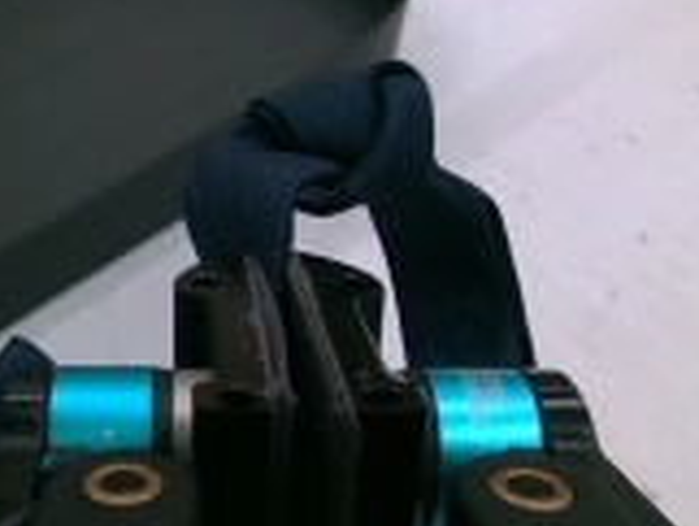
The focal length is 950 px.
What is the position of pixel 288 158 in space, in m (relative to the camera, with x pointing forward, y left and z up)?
(0.123, 0.008, 0.013)

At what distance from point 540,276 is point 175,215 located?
0.104 meters

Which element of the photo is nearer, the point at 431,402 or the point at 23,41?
the point at 431,402

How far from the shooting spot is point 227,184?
11.9 cm

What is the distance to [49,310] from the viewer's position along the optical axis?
243mm

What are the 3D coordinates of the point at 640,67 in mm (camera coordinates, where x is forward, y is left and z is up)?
(353, -98, 68)

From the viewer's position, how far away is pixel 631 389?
0.840 feet

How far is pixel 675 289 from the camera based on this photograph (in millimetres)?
282

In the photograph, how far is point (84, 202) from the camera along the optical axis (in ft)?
0.756

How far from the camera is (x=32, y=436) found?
81 mm

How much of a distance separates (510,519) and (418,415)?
0.50 inches

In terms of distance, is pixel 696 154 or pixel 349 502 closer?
pixel 349 502

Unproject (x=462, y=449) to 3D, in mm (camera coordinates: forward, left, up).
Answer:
(83, -9, -16)

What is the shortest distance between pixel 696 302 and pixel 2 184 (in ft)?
0.658

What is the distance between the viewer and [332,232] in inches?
11.11

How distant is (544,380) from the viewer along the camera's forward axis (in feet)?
0.296

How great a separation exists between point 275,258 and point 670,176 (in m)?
0.233

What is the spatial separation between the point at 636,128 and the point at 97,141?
0.174m

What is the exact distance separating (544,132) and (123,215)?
0.146m

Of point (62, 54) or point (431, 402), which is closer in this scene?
point (431, 402)

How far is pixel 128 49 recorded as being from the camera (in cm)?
32.2
